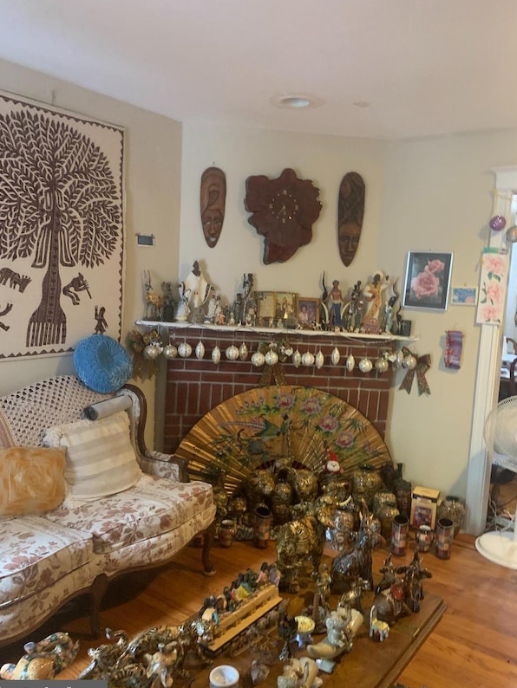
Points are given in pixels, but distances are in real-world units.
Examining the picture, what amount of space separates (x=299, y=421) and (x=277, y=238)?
110 cm

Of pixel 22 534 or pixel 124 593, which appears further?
pixel 124 593

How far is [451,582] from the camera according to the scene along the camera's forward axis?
281 cm

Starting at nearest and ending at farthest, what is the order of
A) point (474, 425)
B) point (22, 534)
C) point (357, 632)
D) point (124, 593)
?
point (357, 632), point (22, 534), point (124, 593), point (474, 425)

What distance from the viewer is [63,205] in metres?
2.79

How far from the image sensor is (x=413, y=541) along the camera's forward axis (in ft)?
10.6

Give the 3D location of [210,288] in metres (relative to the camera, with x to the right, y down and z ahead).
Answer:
(-0.28, -0.33, 3.37)

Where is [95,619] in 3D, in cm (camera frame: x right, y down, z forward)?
(-63, 107, 221)

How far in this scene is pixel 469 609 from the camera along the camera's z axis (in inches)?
102

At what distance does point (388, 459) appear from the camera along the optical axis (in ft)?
11.5

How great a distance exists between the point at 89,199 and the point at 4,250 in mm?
547

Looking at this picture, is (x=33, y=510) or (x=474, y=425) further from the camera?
(x=474, y=425)

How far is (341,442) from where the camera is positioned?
3.47 meters

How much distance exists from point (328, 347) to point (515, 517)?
1.44 metres

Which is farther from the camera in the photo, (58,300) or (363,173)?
(363,173)

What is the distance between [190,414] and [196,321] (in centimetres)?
56

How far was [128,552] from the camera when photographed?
2.31 metres

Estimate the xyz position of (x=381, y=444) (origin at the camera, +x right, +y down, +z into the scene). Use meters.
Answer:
(0.76, 0.63, 3.50)

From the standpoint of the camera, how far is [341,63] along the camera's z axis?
7.46 feet

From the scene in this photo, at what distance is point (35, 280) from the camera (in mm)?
2716

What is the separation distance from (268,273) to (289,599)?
200cm

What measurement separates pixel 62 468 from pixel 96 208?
1332mm

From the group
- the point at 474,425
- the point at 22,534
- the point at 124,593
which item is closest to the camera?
the point at 22,534
